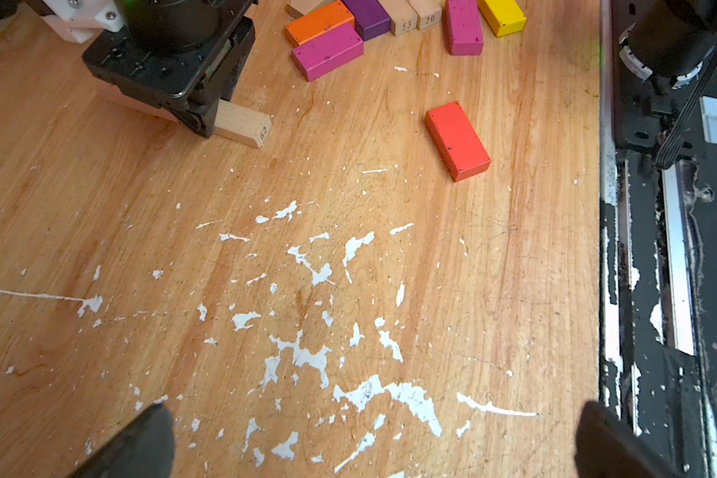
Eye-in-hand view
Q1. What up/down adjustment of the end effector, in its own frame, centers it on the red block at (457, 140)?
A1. Down by 2.6 centimeters

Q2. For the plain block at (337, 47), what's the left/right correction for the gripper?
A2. Left by 3.4 centimeters

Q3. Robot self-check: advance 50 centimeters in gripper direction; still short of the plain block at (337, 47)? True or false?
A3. False

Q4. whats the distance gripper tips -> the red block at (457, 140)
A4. 26.0 centimeters

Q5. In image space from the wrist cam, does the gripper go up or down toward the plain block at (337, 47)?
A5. Up

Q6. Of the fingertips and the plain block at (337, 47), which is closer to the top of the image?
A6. The plain block at (337, 47)

